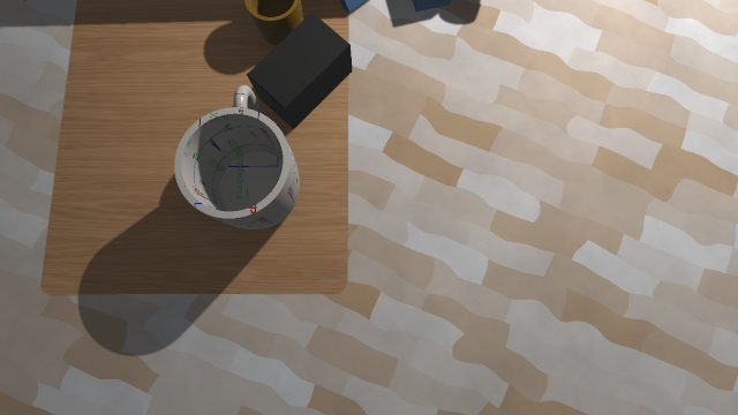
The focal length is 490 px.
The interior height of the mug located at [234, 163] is 74 millimetres.
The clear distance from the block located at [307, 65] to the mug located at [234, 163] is 6 millimetres.
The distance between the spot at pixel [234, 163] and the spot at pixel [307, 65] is 103 millimetres.
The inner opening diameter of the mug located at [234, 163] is 70 millimetres.
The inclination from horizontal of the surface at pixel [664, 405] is 0 degrees.
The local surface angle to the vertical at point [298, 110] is 0 degrees.
